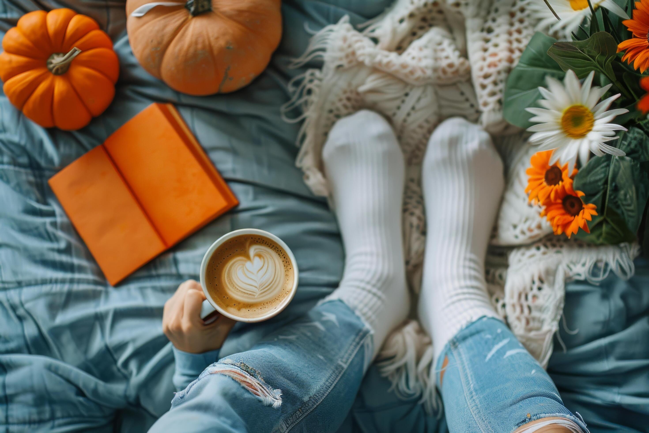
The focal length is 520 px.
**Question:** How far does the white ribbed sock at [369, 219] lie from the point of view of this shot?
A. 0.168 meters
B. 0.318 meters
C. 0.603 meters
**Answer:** C.

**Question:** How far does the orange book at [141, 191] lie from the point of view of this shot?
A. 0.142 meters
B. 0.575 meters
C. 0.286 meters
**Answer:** B.

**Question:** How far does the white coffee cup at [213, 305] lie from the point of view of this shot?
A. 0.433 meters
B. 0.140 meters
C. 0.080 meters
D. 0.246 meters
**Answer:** A.

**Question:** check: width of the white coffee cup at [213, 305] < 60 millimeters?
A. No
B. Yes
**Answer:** A.

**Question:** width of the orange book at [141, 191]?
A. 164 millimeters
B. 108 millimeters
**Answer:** A.

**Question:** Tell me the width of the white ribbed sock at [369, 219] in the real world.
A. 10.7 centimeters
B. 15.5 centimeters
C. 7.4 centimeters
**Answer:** C.

